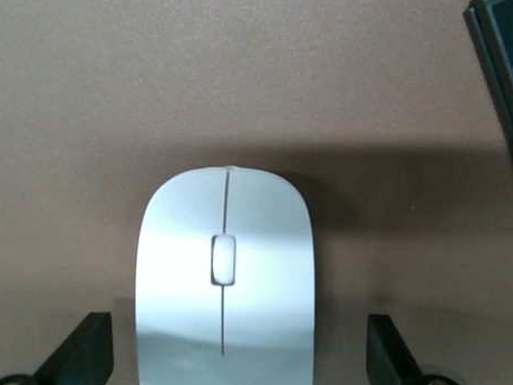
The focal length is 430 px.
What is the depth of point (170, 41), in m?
0.144
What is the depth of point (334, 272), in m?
0.156
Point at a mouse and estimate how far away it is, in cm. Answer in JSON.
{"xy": [225, 292], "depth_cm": 13.4}
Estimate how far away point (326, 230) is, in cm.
15.3
